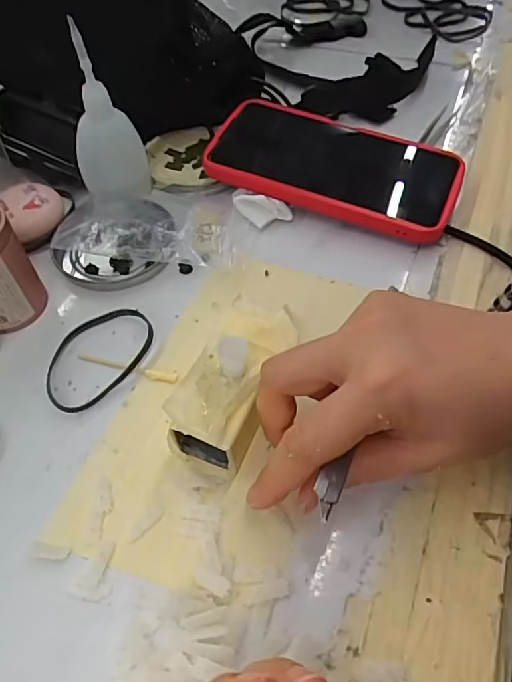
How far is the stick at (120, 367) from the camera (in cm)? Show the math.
Endpoints: (78, 358), (178, 378)
Real size: about 5.6 cm
Size in pixels = sqrt((178 - 78)^2 + (378 - 358)^2) = 102 px
Focal length: about 530 px
Depth = focal length * real size / size in pixels = 530 * 5.6 / 102 = 29.1 cm
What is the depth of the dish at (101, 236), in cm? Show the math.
Endpoints: (56, 229), (175, 229)
Real size: about 7.6 cm
Size in pixels = 175 - 56 = 119 px
Depth = focal length * real size / size in pixels = 530 * 7.6 / 119 = 33.8 cm
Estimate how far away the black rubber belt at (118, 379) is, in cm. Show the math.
Endpoints: (48, 399), (144, 315)
Real size: about 7.1 cm
Size in pixels = sqrt((144 - 48)^2 + (399 - 315)^2) = 128 px
Depth = focal length * real size / size in pixels = 530 * 7.1 / 128 = 29.4 cm
